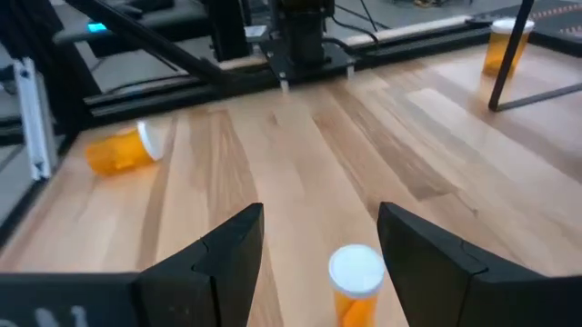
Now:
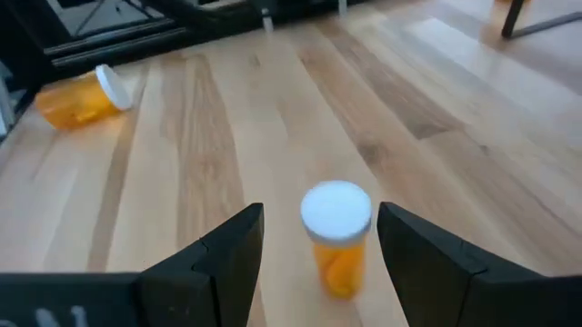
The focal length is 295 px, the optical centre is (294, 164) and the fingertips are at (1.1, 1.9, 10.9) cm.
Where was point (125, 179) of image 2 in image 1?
[161, 225]
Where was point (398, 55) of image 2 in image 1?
[399, 121]
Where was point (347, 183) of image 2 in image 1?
[364, 246]
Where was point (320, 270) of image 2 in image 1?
[338, 315]
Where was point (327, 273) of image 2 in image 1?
[344, 318]
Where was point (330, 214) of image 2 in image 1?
[351, 271]
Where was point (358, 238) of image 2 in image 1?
[372, 291]
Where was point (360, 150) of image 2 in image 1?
[368, 208]
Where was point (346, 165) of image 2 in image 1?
[356, 221]
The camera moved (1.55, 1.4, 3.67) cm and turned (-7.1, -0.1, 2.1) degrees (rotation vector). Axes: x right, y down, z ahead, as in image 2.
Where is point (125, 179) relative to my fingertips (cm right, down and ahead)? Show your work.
Match in image 1: (161, 225)
Lens distortion: small
Corrected for the turn = (161, 225) rotated by (7.1, 0.1, -2.1) degrees = (166, 192)
Disparity in x = 166 - 125 = 41 px
Pixels from centre = 166 - 294 = -128 px
Depth = (focal length * move right - pixels from centre * move ahead) / disparity = (295 * 1.55 - (-128) * 3.67) / 41 = (457.25 - (-469.76)) / 41 = 927.01 / 41 = 22.6 cm
Right of the camera = (x - centre x) * depth / focal length = (125 - 294) * 22.6 / 295 = -12.9 cm
Down from the camera = (y - centre y) * depth / focal length = (179 - 164) * 22.6 / 295 = 1.1 cm
From the fingertips = (right, down, depth) - fingertips = (-12.9, 1.1, 22.6) - (1.1, 1.9, 10.9) = (-14.0, -0.8, 11.7) cm
If I closed now, would that point be between the fingertips? no
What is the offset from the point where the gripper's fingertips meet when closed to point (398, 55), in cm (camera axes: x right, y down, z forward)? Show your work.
Match in image 1: (399, 121)
Lens distortion: small
Corrected for the turn = (399, 121) rotated by (7.1, 0.1, -2.1) degrees = (400, 79)
Disparity in y = 79 - 55 = 24 px
Pixels from centre = 79 - 164 = -85 px
Depth = (focal length * move down - pixels from centre * move ahead) / disparity = (295 * 1.4 - (-85) * 3.67) / 24 = (413 - (-311.95)) / 24 = 724.95 / 24 = 30.2 cm
Right of the camera ≈ 10.8 cm
Down from the camera ≈ -11.3 cm
From the fingertips = (right, down, depth) - fingertips = (10.8, -11.3, 30.2) - (1.1, 1.9, 10.9) = (9.7, -13.2, 19.3) cm
If I closed now, would that point be between the fingertips? no
